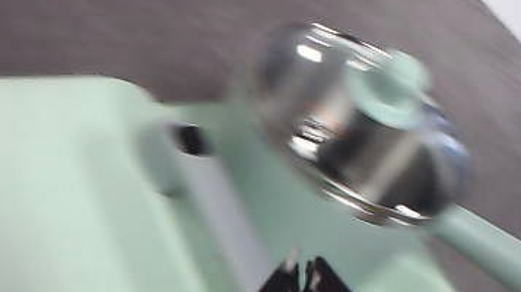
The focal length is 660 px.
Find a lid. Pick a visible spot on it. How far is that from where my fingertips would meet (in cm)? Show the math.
Where the fingertips would meet: pixel (308, 281), depth ~ 12.3 cm
Lid: pixel (342, 105), depth ~ 38.7 cm
Ahead = object depth - fingertip depth = 38.7 - 12.3 = 26.4 cm
Right of the fingertips ~ 2.2 cm
Down from the fingertips ~ -3.9 cm
Straight-line distance = sqrt(ahead**2 + right**2 + down**2) = sqrt(26.4**2 + 2.2**2 + (-3.9)**2) = 26.8 cm
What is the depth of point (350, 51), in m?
0.443
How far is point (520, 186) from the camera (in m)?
0.734
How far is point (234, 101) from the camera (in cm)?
38.8
